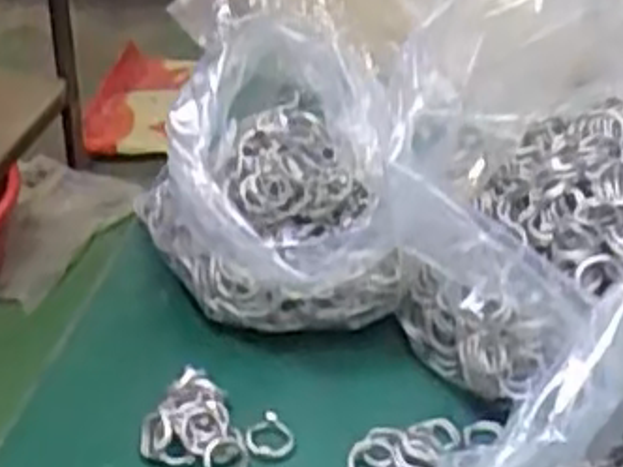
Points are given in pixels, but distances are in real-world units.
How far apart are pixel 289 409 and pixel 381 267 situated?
0.078 meters

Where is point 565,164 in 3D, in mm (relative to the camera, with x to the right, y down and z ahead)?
(116, -32, 524)

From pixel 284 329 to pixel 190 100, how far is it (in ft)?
0.390

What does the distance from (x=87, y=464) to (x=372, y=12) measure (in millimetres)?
431

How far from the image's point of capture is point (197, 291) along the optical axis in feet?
1.792

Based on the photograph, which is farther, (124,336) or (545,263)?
(124,336)

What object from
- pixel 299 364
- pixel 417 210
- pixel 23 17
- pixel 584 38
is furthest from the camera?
pixel 23 17

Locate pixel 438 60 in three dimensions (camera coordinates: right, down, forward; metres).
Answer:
(0.056, -0.077, 0.510)

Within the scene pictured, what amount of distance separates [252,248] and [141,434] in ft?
0.323

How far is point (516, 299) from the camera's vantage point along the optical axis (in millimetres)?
506

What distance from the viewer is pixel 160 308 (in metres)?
0.581

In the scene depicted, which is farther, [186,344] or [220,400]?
[186,344]

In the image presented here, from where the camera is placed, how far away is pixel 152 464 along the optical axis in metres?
0.474

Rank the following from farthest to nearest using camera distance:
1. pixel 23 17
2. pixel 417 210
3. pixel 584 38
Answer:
pixel 23 17
pixel 584 38
pixel 417 210

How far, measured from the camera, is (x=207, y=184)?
0.533m

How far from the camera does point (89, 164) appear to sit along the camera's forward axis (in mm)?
1956

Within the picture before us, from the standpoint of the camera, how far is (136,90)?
2171 mm

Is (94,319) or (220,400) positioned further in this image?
(94,319)

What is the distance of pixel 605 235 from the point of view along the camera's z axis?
1.646 feet

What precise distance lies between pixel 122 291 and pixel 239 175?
9.2 cm

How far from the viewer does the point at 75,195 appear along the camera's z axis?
187.0 cm

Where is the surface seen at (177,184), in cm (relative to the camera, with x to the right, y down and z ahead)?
(-6.6, -2.4, 54.9)

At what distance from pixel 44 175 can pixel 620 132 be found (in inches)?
58.33
